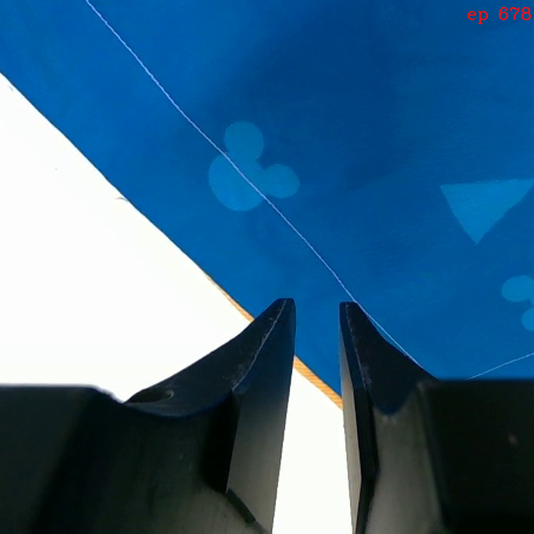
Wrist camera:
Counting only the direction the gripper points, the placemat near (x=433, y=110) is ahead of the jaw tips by 6.1cm.
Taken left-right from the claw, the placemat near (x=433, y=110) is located 4.0cm right.
